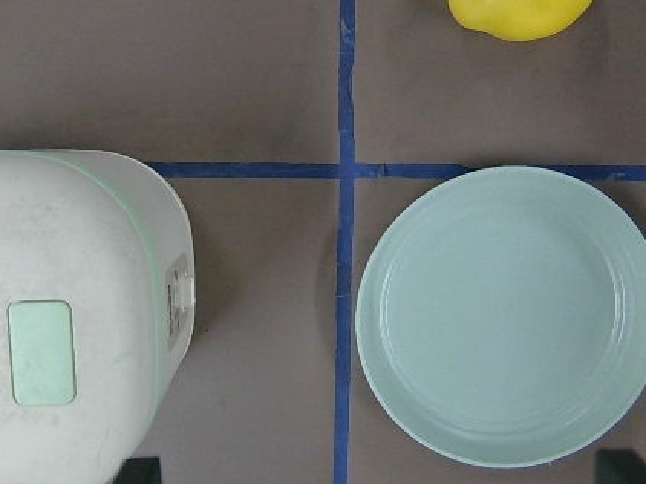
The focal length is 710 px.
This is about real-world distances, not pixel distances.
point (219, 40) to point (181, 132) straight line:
6.5cm.
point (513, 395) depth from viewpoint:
48.6cm.
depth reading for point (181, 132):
46.7cm.
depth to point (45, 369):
30.0cm.
